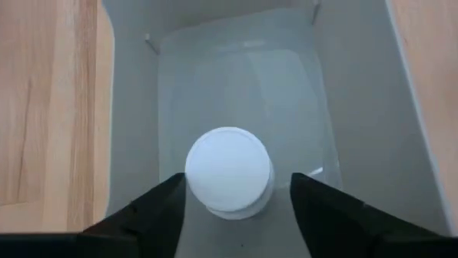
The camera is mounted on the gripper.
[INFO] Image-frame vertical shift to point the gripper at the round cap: up
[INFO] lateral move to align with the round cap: left by 0.5 centimetres
